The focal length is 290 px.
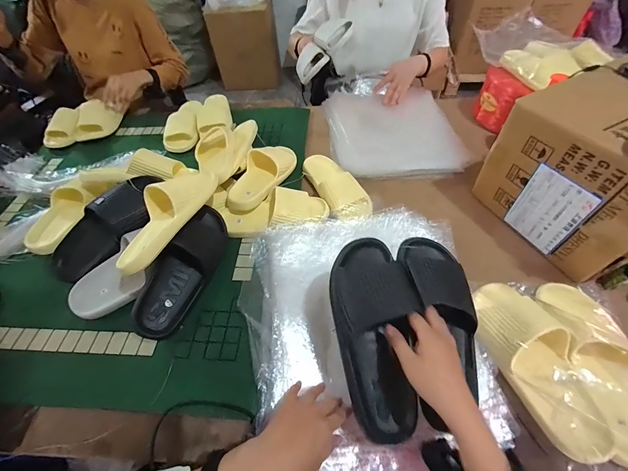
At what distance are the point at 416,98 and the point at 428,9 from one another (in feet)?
0.963

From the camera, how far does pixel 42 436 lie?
0.454 m

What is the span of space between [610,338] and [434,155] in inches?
19.70

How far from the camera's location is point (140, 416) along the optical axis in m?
0.445

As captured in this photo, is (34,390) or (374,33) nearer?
(34,390)

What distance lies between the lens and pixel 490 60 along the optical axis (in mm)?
764

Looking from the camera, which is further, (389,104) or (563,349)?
(389,104)

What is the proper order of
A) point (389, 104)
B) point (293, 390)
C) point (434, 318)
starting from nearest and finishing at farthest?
point (434, 318)
point (293, 390)
point (389, 104)

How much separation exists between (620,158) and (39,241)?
41.22 inches

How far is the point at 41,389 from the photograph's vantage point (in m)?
0.495

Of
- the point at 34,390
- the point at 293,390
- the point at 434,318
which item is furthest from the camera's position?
the point at 34,390

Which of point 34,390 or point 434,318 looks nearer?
point 434,318

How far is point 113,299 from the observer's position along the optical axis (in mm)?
559

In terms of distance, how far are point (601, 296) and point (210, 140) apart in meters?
0.863

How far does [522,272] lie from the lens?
0.573m

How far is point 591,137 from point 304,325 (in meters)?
0.530

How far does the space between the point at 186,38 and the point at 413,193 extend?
1957mm

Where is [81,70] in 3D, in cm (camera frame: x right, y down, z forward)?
(-78.5, -55.8, 99.0)

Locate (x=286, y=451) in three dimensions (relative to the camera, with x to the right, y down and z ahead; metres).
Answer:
(-0.031, 0.244, 0.331)

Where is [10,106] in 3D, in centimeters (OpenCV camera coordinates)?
(-94.7, -40.2, 91.5)

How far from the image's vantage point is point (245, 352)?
50.8cm

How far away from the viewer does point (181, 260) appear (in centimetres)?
56.4

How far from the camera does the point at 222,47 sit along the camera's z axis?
190.8 centimetres
